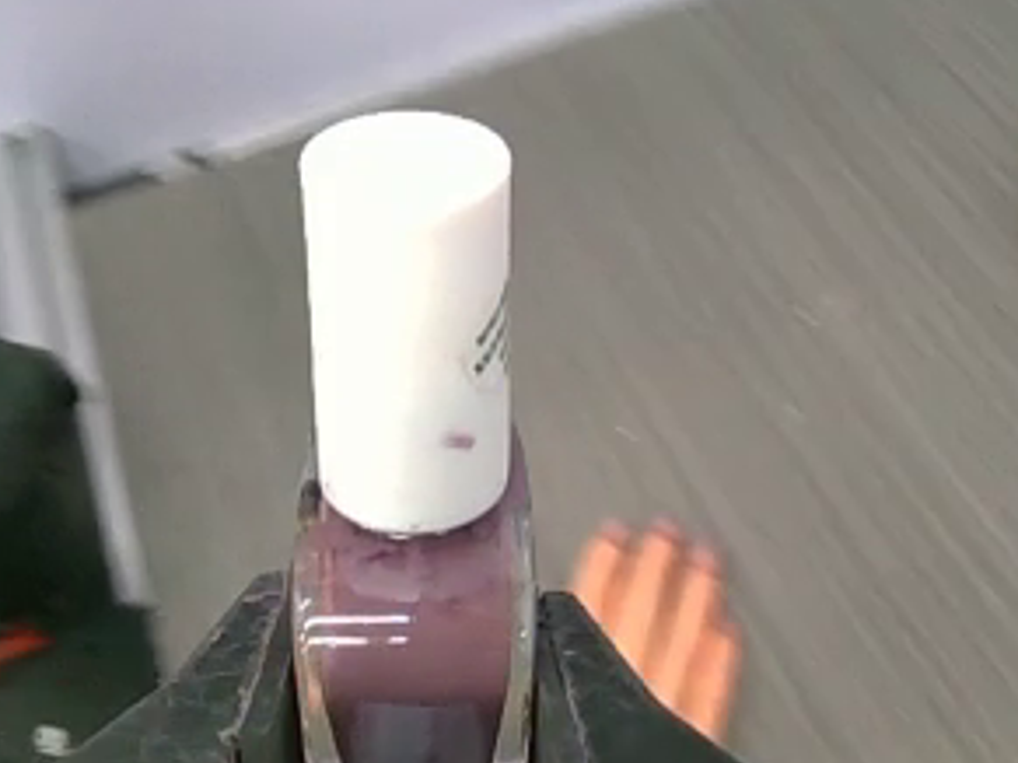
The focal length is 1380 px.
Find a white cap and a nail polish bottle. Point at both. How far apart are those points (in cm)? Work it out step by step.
White cap: at (404, 190), depth ≈ 9.8 cm
Nail polish bottle: at (414, 561), depth ≈ 11.1 cm
Difference in the image plane ≈ 2.7 cm
Depth difference = 11.1 - 9.8 = 1.3 cm
Distance = √(difference in the image plane² + depth difference²) = √(2.7² + 1.3²) = 3.0 cm
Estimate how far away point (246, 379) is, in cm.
64.8
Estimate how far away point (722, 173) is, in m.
0.680
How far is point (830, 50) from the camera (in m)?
0.720
